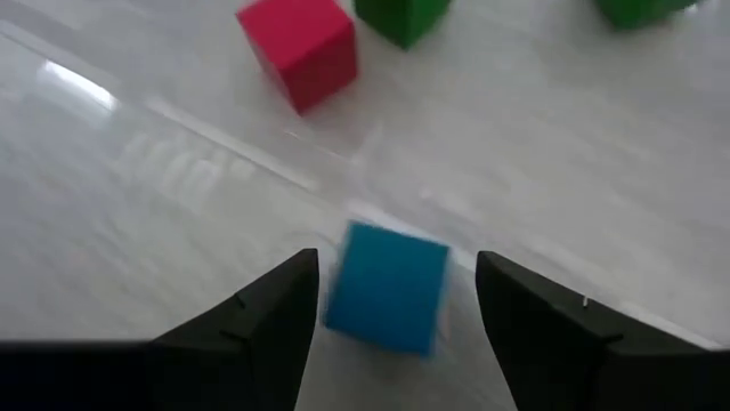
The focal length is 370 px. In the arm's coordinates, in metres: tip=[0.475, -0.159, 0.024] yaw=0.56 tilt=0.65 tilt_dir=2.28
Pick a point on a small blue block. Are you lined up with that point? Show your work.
Small blue block: pixel (387, 287)
Where the gripper would land if lowered straight down: (401, 269)
Gap right in the image ≈ -0.004 m
Gap up in the image ≈ -0.005 m
Image right, in the arm's axes = (cos(yaw), sin(yaw)) = (cos(0.56), sin(0.56)) = (0.847, 0.531)
Image up, in the arm's axes = (-sin(yaw), cos(yaw)) = (-0.531, 0.847)
Move = gap right · image right + gap up · image up = -0.004 · (0.847, 0.531) + (-0.005) · (-0.531, 0.847) = (-0.001, -0.006) m
New position = tip + move = (0.475, -0.159) + (-0.001, -0.006) = (0.474, -0.165) m
Distance to move = √((-0.001)² + (-0.006)²) = 0.006 m
Lined up (within 0.02 m)? 0.006 < 0.02, so yes
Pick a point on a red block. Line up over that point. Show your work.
Red block: pixel (299, 49)
Where the gripper would land if lowered straight down: (401, 269)
Gap right in the image ≈ -0.032 m
Gap up in the image ≈ 0.075 m
Image right, in the arm's axes = (cos(yaw), sin(yaw)) = (cos(0.56), sin(0.56)) = (0.847, 0.531)
Image up, in the arm's axes = (-sin(yaw), cos(yaw)) = (-0.531, 0.847)
Move = gap right · image right + gap up · image up = -0.032 · (0.847, 0.531) + 0.075 · (-0.531, 0.847) = (-0.067, 0.047) m
New position = tip + move = (0.475, -0.159) + (-0.067, 0.047) = (0.408, -0.112) m
Distance to move = √((-0.067)² + 0.047²) = 0.082 m
Lined up before moving (within 0.02 m)? 0.082 ≥ 0.02, so no
